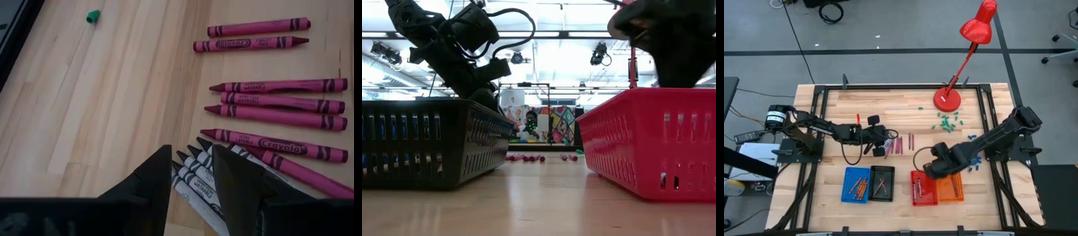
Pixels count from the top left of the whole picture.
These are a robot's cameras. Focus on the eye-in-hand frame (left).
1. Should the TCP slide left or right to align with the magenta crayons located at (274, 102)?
Right
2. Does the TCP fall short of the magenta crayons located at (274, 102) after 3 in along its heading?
No
